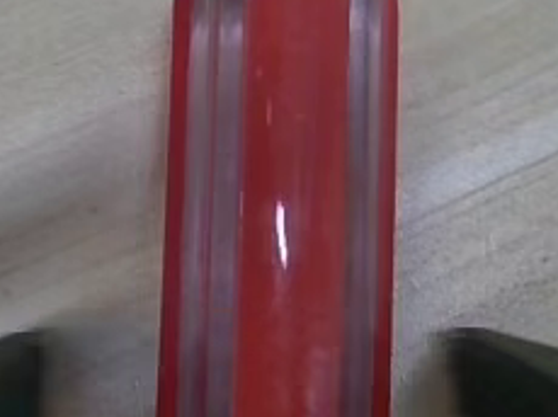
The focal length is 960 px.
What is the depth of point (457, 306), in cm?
10.8
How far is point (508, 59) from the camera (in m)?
0.110
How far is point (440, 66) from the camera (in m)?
0.110
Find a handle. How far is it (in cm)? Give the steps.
Pixel: (275, 243)
Opposite edges: (158, 386), (388, 393)
Span in the image = √((388 − 158)² + (393 − 386)²) = 230 px
Physical span ≈ 2.2 cm
Depth = focal length × physical span / span in the image = 960 × 2.2 / 230 = 9.2 cm
